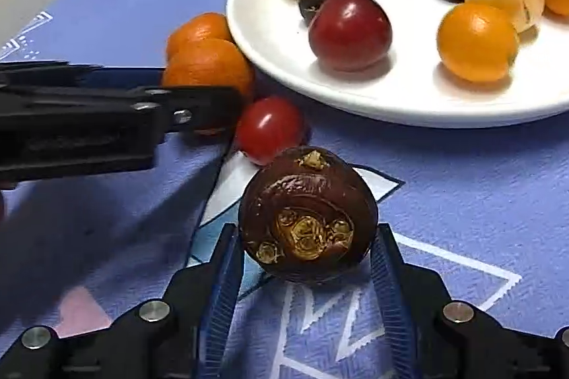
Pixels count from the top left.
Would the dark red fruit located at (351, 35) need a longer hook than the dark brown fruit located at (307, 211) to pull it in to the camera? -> Yes
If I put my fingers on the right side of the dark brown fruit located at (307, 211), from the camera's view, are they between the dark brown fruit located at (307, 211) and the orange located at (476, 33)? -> Yes
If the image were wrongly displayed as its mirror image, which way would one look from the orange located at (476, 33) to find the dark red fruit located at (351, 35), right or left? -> Right
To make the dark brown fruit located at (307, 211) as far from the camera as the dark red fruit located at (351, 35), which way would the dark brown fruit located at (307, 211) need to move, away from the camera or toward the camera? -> Away from the camera
